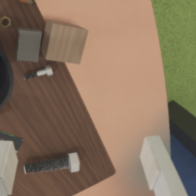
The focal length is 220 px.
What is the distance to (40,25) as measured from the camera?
25.7cm

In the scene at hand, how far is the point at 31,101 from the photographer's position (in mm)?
297

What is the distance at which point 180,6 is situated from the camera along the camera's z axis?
129.0cm

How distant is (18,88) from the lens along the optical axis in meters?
0.282

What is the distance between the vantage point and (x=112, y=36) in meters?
0.299

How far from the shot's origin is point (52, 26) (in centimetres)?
22.6

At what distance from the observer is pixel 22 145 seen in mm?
323

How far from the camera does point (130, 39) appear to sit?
0.312m

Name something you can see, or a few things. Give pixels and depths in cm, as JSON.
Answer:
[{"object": "nut", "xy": [5, 25], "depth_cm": 23.4}, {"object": "bolt", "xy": [40, 72], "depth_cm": 27.2}, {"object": "block", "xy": [64, 42], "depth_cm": 23.6}]
